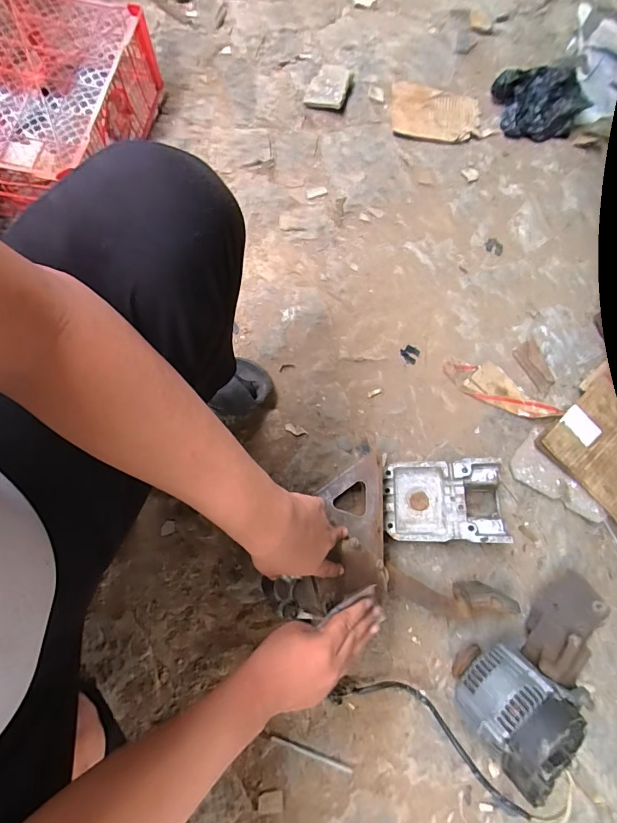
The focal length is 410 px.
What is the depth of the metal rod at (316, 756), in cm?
67.4
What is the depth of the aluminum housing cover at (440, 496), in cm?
73.0
